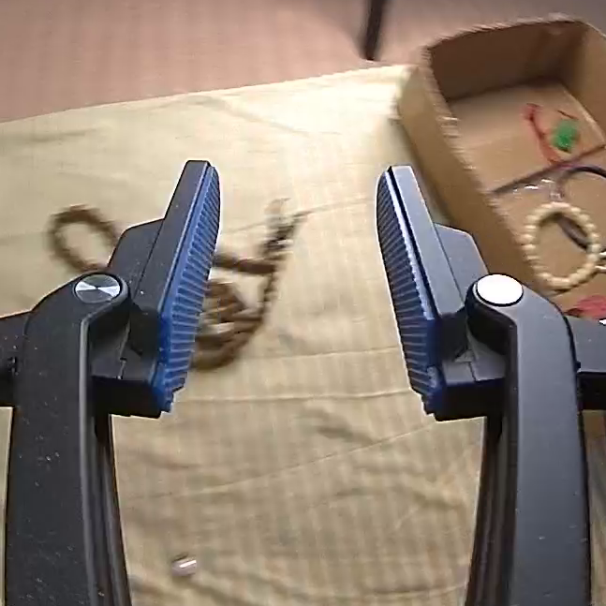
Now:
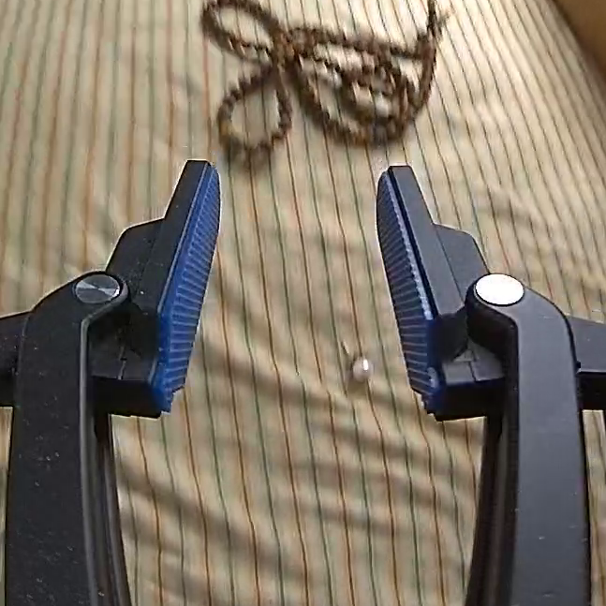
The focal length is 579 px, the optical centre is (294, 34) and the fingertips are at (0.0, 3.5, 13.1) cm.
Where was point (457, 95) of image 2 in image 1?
[301, 307]
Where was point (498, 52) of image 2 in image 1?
[353, 253]
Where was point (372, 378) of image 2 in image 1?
[197, 573]
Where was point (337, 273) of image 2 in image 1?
[164, 485]
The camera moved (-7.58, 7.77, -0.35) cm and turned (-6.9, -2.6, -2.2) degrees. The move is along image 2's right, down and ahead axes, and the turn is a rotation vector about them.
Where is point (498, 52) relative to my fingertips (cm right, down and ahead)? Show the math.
Match in image 1: (353, 253)
Lens distortion: too large to triangulate
Depth by eye: about 32.2 cm
Right of the camera: about 11.9 cm
Down from the camera: about 1.1 cm
From the fingertips = (right, down, depth) - fingertips = (11.9, 1.1, 32.2) - (0.0, 3.5, 13.1) = (11.9, -2.4, 19.1) cm
If I closed now, would that point be between the fingertips? no
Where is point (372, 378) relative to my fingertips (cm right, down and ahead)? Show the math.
Match in image 1: (197, 573)
Lens distortion: too large to triangulate
Depth by eye: about 20.1 cm
Right of the camera: about 3.1 cm
Down from the camera: about 13.8 cm
From the fingertips = (right, down, depth) - fingertips = (3.1, 13.8, 20.1) - (0.0, 3.5, 13.1) = (3.1, 10.3, 7.0) cm
If I closed now, would that point be between the fingertips? no
